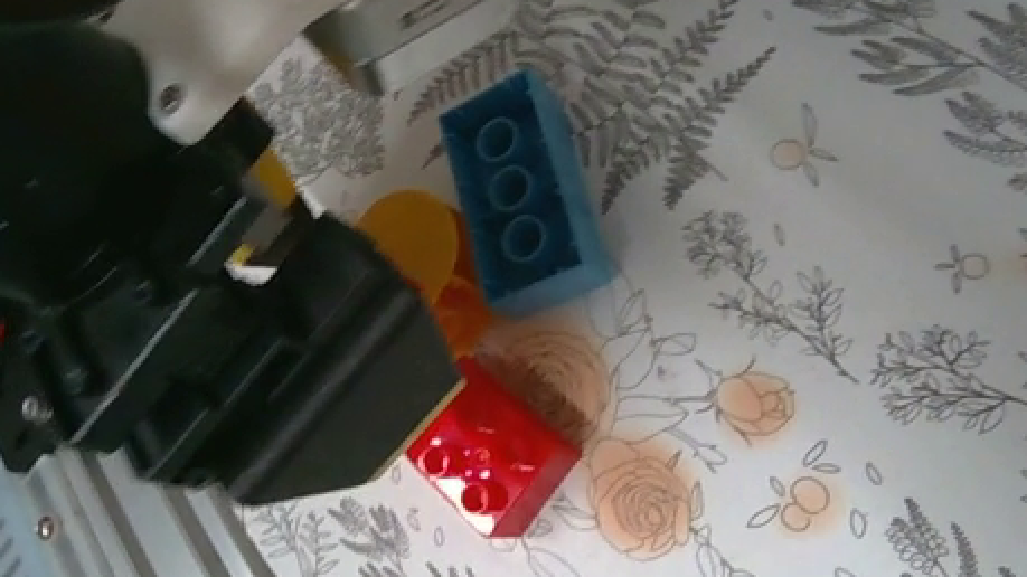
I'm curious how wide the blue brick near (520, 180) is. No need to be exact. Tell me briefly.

About 35 millimetres across.

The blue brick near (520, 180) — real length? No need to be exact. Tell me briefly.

It's about 66 millimetres long.

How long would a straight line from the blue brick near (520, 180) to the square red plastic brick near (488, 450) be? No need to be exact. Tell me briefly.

approx 77 millimetres

